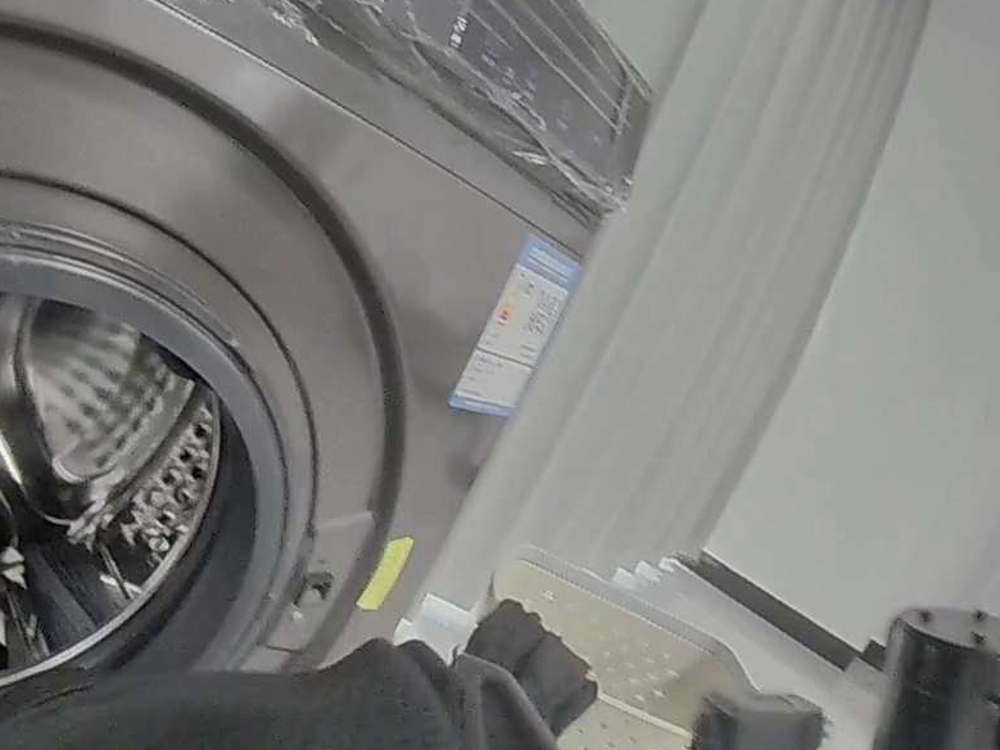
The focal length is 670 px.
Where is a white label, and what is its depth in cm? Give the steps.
Location: (532, 303)
Edge pixels: (476, 412), (559, 250)
Span in pixels = √((559 − 476)² + (412 − 250)²) = 182 px
Real span ≈ 11.3 cm
Distance from the camera = focal length × real span / span in pixels = 670 × 11.3 / 182 = 41.6 cm
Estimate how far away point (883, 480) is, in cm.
202.6
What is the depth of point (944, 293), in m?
2.019
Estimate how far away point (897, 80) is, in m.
2.065
